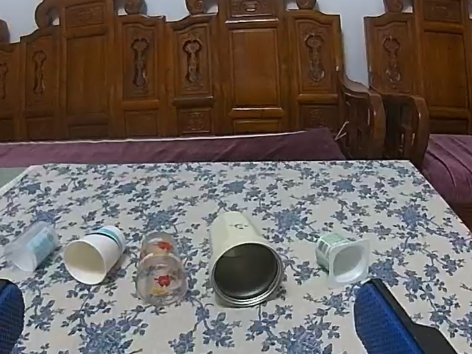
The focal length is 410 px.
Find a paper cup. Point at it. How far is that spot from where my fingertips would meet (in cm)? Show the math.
Where the fingertips would meet: at (193, 283), depth ≈ 12.9 cm
Paper cup: at (91, 255), depth ≈ 54.8 cm
Forward = object depth - fingertip depth = 54.8 - 12.9 = 41.9 cm
Right of the fingertips ≈ -13.8 cm
Down from the fingertips ≈ 8.1 cm
Total distance = sqrt(forward^2 + right^2 + down^2) = sqrt(41.9^2 + (-13.8)^2 + 8.1^2) = 44.9 cm
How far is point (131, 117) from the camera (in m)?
1.669
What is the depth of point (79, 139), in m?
1.731
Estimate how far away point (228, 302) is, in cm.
49.3
